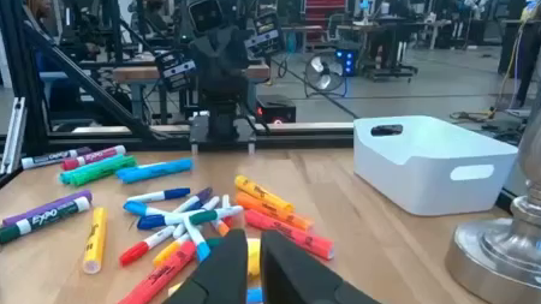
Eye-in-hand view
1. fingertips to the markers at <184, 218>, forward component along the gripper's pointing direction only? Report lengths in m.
0.323
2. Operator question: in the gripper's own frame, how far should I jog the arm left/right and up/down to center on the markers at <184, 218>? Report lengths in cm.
left by 4.9, down by 13.8
